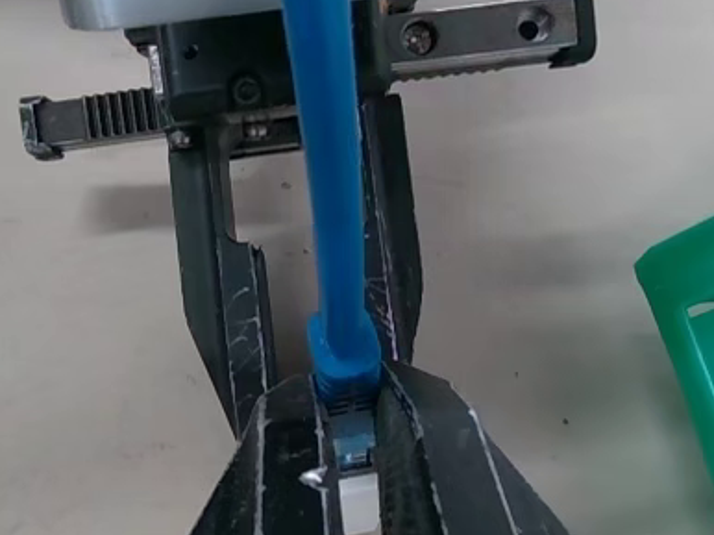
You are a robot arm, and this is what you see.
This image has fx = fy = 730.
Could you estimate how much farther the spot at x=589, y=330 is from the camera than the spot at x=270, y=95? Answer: Approximately 0.045 m.
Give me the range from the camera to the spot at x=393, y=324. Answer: Roughly 0.137 m.
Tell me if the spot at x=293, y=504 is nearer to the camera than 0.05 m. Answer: Nope
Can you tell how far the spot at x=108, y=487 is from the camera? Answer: 0.142 m from the camera.
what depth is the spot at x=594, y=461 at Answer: About 0.158 m from the camera.
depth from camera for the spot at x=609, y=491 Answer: Depth: 0.155 m.
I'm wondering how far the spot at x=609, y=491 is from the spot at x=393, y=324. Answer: Just about 0.061 m.
